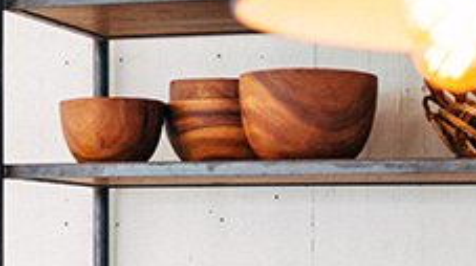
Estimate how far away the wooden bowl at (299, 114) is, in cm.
252.3
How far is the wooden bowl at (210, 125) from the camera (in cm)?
263.9
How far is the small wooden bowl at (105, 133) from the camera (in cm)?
265.6
